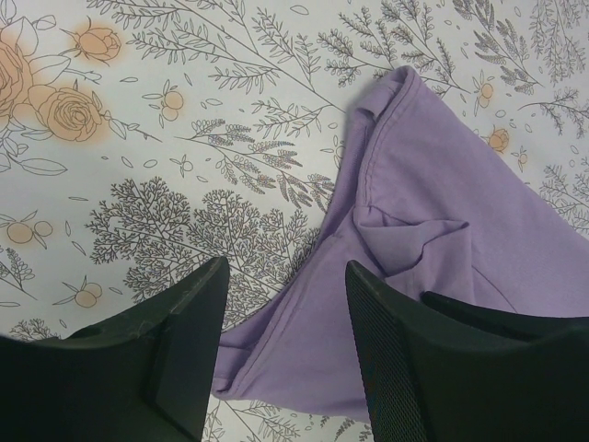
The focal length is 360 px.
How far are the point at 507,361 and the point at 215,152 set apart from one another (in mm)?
190

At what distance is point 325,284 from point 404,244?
0.188 feet

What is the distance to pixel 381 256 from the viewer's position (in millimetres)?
233

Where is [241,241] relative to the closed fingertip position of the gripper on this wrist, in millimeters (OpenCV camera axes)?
(-27, -7, 73)

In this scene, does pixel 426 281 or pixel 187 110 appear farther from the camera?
pixel 426 281

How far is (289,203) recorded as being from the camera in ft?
0.75

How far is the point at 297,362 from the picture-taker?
0.24 meters

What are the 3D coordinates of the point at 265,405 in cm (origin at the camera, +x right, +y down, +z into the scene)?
(-1.5, 12.3, 24.4)

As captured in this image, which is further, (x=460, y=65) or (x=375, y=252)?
(x=460, y=65)

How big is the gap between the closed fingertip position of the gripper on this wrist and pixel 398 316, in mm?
69

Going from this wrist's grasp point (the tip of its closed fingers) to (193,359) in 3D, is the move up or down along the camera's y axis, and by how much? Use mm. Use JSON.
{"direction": "down", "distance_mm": 20}

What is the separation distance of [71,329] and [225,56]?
176 mm

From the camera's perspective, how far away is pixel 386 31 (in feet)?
0.76

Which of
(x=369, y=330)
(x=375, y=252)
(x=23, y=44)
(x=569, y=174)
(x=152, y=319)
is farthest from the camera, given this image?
(x=569, y=174)

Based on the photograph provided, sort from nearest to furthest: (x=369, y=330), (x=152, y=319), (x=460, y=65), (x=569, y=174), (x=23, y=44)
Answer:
(x=152, y=319)
(x=369, y=330)
(x=23, y=44)
(x=460, y=65)
(x=569, y=174)

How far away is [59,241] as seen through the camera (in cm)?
19.2

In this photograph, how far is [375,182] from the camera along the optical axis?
0.767 ft

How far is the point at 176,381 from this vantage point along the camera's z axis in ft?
0.28

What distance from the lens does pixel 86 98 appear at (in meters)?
0.19

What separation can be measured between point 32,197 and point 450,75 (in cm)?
27.1

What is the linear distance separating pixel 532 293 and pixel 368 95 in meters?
0.21

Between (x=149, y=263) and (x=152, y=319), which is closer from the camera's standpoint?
(x=152, y=319)

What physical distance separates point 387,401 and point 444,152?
20.8 centimetres

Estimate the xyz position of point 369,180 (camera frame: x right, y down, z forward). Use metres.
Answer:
(0.052, -0.028, 0.231)

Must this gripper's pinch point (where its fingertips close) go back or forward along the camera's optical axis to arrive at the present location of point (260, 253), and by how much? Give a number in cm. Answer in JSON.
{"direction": "forward", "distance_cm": 7.7}

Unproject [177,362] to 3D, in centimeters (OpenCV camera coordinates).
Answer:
(-2.7, 3.3, 8.7)

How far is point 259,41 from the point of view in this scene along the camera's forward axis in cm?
20.8
